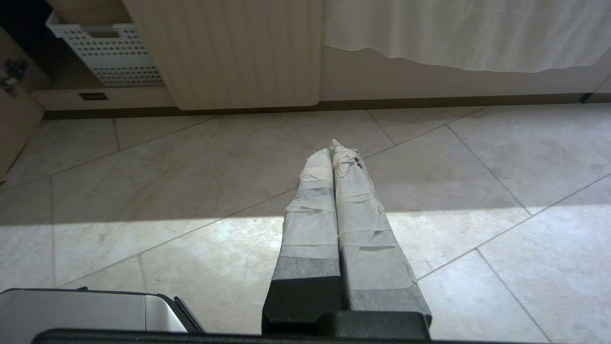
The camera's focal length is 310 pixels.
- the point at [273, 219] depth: 29.2 in.
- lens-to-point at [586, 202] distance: 29.7 in.
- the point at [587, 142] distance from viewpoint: 33.5 in.
